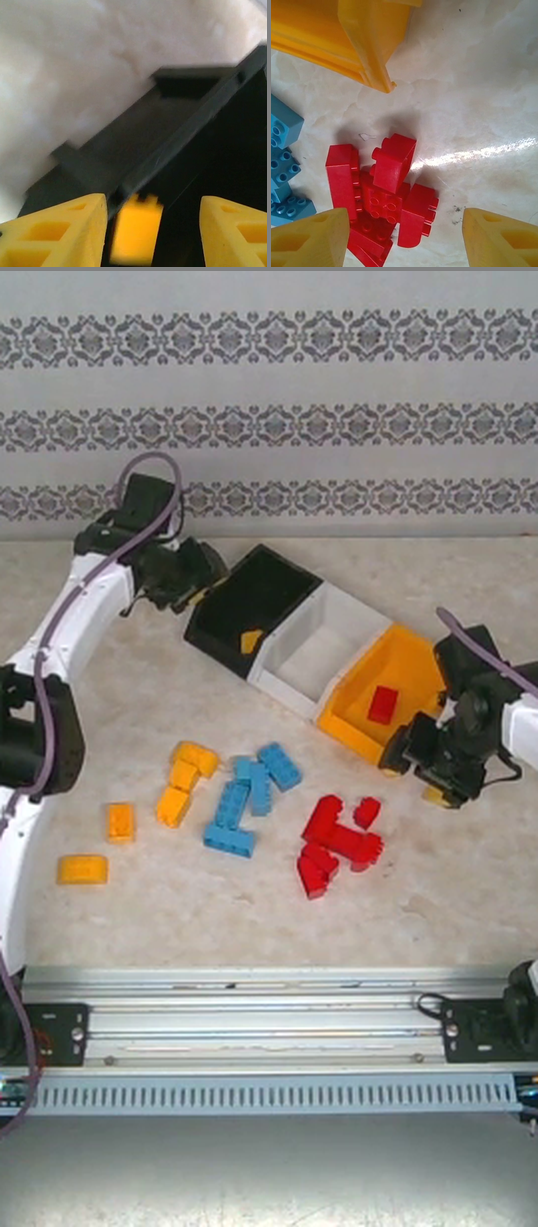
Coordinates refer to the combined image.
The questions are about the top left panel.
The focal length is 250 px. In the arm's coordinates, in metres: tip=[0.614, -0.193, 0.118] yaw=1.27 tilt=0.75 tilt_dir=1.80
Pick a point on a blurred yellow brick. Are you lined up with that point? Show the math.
Blurred yellow brick: pixel (137, 228)
Going straight down, the gripper lands at: (135, 196)
Error right in the image ≈ 0.041 m
Error up in the image ≈ -0.054 m
Image right, in the arm's axes = (cos(yaw), sin(yaw)) = (cos(1.27), sin(1.27)) = (0.296, 0.955)
Image up, in the arm's axes = (-sin(yaw), cos(yaw)) = (-0.955, 0.296)
Move = error right × image right + error up × image up = 0.041 × (0.296, 0.955) + (-0.054) × (-0.955, 0.296) = (0.064, 0.023) m
Target = tip + move = (0.614, -0.193) + (0.064, 0.023) = (0.678, -0.170) m
Distance to move = √(0.064² + 0.023²) = 0.068 m
Lined up (within 0.02 m)? 0.068 ≥ 0.02, so no
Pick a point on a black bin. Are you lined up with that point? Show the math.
Black bin: pixel (227, 132)
Going straight down, the gripper lands at: (135, 196)
Error right in the image ≈ 0.130 m
Error up in the image ≈ 0.007 m
Image right, in the arm's axes = (cos(yaw), sin(yaw)) = (cos(1.27), sin(1.27)) = (0.296, 0.955)
Image up, in the arm's axes = (-sin(yaw), cos(yaw)) = (-0.955, 0.296)
Move = error right × image right + error up × image up = 0.130 × (0.296, 0.955) + 0.007 × (-0.955, 0.296) = (0.032, 0.126) m
Target = tip + move = (0.614, -0.193) + (0.032, 0.126) = (0.646, -0.067) m
Distance to move = √(0.032² + 0.126²) = 0.130 m
Lined up (within 0.02 m)? 0.130 ≥ 0.02, so no
